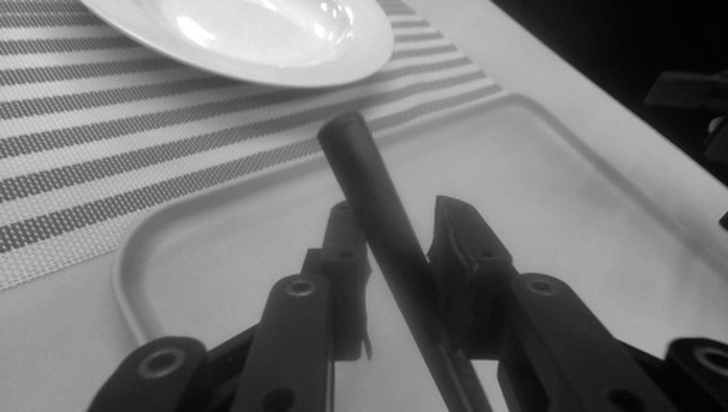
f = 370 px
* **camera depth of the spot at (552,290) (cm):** 7.0
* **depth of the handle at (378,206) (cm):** 8.3
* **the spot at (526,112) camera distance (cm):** 36.2
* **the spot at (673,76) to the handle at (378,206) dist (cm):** 30.7
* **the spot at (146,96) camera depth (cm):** 20.3
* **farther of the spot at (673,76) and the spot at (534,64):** spot at (534,64)
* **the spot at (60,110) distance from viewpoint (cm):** 17.9
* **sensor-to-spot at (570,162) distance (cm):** 33.7
